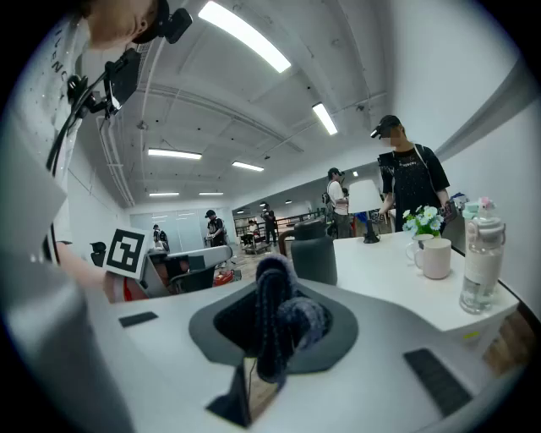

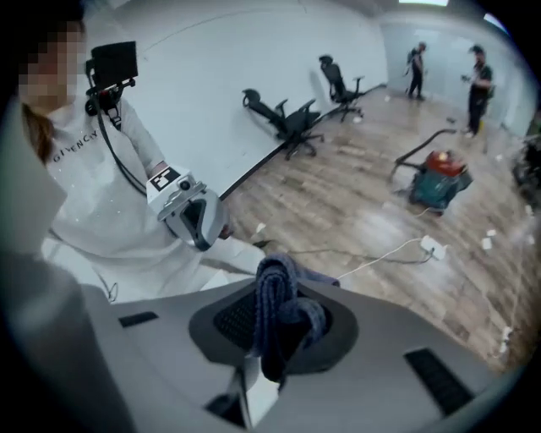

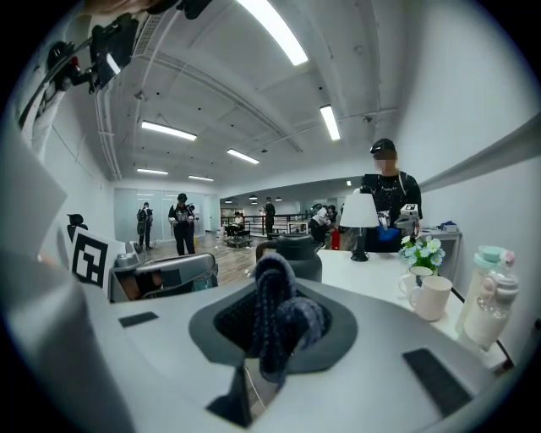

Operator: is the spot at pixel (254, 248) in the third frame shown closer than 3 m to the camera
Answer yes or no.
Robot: No
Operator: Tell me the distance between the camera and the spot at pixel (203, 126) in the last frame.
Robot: The camera is 3.06 m from the spot at pixel (203, 126) in the last frame.
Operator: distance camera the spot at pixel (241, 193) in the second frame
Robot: The spot at pixel (241, 193) in the second frame sits about 1.78 m away.
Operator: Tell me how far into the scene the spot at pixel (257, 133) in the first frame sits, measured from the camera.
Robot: 3.49 m from the camera.
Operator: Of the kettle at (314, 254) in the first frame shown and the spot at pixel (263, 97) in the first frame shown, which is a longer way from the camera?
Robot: The spot at pixel (263, 97) in the first frame shown, by depth.
